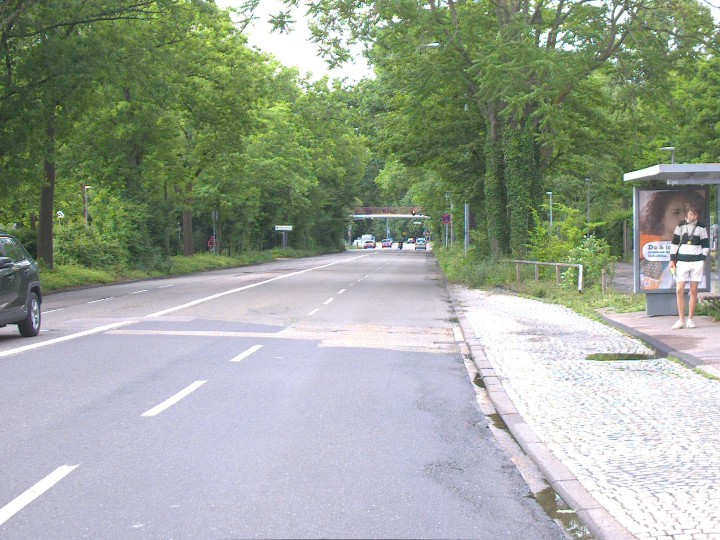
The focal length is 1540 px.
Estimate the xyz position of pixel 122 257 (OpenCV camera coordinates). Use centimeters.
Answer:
(-939, -51, 6095)

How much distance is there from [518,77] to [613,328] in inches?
741

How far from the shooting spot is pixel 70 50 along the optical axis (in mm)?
43753

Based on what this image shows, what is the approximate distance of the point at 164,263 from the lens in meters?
67.7

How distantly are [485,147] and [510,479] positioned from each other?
41902 millimetres

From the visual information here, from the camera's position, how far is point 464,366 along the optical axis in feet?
64.7

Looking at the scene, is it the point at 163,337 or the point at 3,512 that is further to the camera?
the point at 163,337

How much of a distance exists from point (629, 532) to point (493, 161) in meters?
43.1

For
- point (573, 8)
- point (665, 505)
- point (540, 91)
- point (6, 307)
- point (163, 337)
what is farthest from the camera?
point (573, 8)

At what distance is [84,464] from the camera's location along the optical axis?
1044 cm

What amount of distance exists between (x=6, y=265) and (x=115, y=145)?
45.3m

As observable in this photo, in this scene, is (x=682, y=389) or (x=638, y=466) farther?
(x=682, y=389)

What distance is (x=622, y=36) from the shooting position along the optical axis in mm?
45298

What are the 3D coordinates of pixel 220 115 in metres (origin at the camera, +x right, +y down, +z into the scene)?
(-6.55, -7.16, 72.03)

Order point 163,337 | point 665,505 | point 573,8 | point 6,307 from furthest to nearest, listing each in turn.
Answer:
point 573,8
point 163,337
point 6,307
point 665,505

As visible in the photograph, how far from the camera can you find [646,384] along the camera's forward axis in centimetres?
1682

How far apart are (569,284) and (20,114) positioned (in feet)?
55.8

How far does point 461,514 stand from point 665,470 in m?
2.09

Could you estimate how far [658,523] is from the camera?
28.3 ft

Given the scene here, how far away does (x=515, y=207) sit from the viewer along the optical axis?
5063 cm

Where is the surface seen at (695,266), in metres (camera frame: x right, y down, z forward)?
(5.20, -0.05, 23.95)

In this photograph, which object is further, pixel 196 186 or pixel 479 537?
pixel 196 186

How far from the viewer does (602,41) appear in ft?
147
